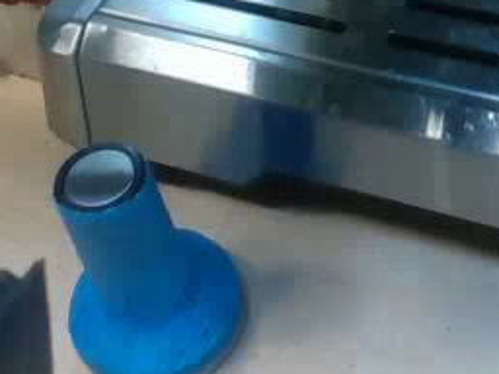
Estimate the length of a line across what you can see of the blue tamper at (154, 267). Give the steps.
Actual size: about 4.3 cm
Opposite edges: (81, 275), (230, 259)
Apparent size = sqrt((230 - 81)^2 + (275 - 259)^2) = 150 px
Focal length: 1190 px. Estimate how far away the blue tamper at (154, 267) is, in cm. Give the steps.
Depth = focal length * actual size / apparent size = 1190 * 4.3 / 150 = 34.1 cm
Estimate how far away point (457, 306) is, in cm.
33.7
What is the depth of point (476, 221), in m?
0.331
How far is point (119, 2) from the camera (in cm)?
36.5
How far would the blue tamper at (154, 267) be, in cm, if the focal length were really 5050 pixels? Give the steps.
Depth = focal length * actual size / apparent size = 5050 * 4.3 / 150 = 144.8 cm
